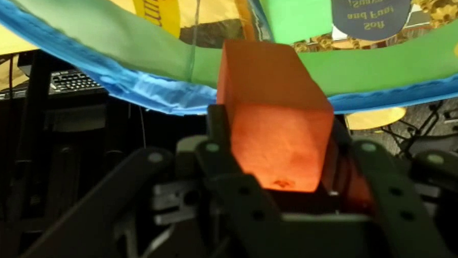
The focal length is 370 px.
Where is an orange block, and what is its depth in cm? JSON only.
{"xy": [271, 96], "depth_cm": 15.0}
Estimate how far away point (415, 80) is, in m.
0.230
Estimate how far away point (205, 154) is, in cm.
12.2
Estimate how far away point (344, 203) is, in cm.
13.1
